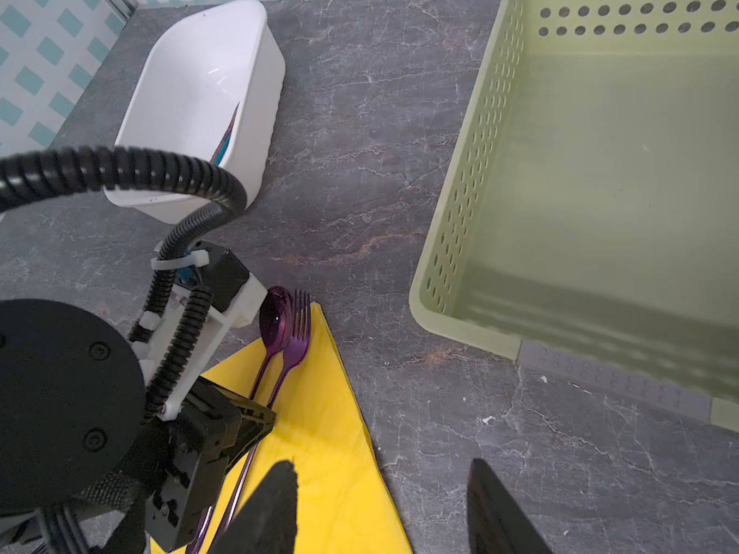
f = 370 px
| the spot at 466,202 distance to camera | 10.3in |
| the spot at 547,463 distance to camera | 9.2in |
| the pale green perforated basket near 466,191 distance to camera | 10.1in |
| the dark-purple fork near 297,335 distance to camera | 12.4in |
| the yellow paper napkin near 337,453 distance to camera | 10.9in |
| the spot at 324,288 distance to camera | 13.1in |
